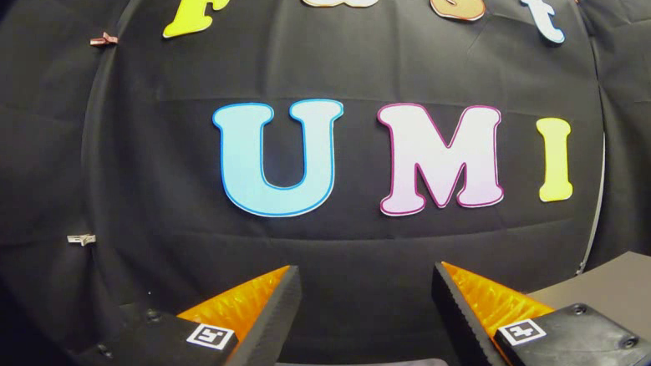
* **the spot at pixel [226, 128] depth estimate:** 65.3 centimetres.
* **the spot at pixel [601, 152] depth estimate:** 64.1 centimetres.
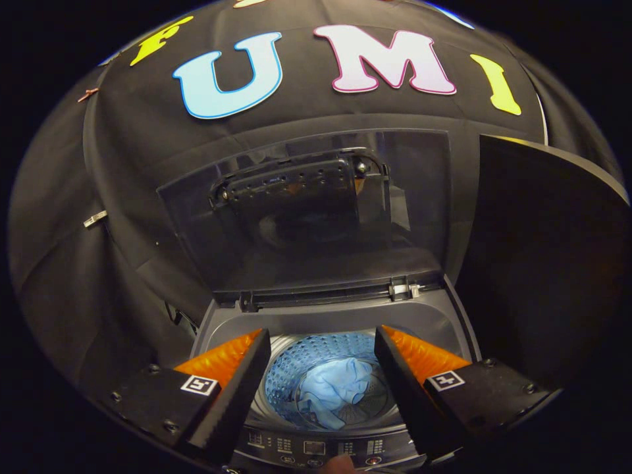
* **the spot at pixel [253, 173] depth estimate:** 20.7 centimetres.
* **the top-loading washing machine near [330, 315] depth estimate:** 25.8 centimetres.
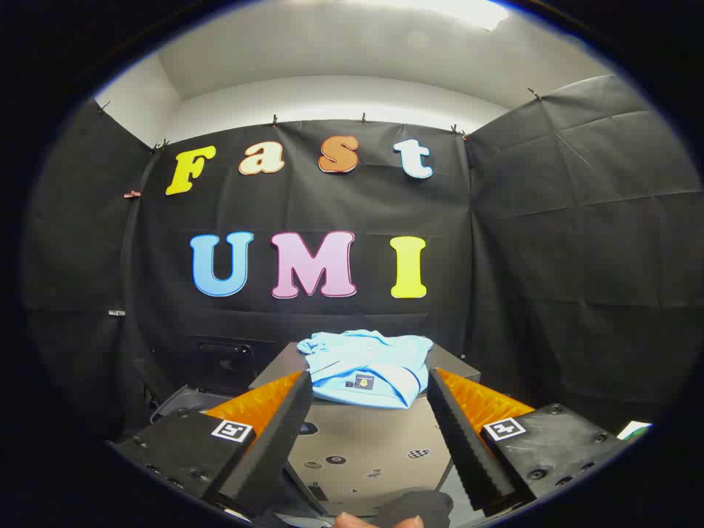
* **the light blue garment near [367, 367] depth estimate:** 37.6 centimetres.
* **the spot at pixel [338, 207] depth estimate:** 107.5 centimetres.
